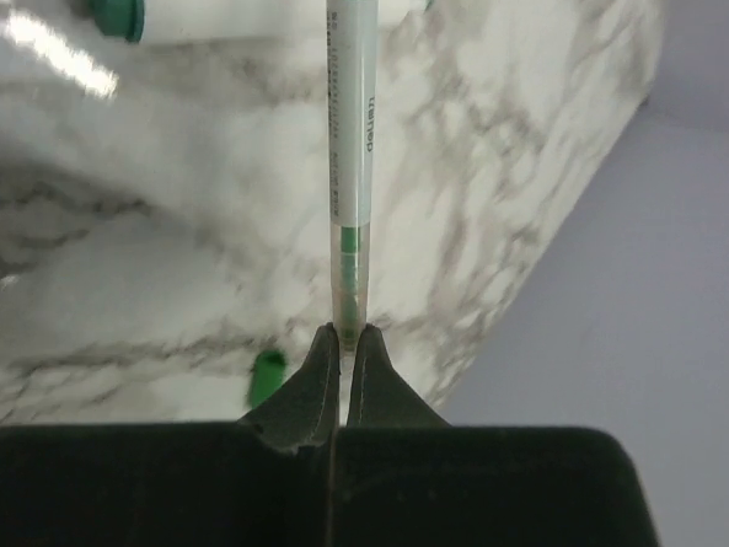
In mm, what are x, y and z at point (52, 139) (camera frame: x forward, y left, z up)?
(104, 67, 29)

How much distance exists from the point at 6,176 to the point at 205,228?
0.176 feet

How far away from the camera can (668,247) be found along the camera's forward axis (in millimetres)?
496

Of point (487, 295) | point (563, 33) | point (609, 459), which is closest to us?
point (609, 459)

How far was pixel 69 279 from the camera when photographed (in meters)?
0.123

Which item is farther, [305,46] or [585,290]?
[585,290]

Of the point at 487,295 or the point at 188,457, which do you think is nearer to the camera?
the point at 188,457

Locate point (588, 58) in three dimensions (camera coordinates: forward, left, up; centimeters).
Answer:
(31.8, -15.0, 14.4)

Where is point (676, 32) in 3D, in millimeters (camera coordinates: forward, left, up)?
(424, -280, 216)

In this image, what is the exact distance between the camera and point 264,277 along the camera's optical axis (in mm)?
180

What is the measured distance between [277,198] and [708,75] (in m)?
0.483

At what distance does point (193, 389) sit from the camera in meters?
0.180

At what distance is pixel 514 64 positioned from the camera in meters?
0.245

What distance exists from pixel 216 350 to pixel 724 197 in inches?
21.25

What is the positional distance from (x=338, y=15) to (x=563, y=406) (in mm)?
483

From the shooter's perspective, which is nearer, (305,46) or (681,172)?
(305,46)

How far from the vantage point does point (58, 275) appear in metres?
0.120

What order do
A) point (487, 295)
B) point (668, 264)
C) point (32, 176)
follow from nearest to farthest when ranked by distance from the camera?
1. point (32, 176)
2. point (487, 295)
3. point (668, 264)

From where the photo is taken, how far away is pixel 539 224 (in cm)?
42.1

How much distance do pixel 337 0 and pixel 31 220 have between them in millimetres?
83

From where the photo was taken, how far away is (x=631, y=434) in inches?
18.10

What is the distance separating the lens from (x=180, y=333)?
6.34 inches

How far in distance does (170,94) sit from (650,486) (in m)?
0.513
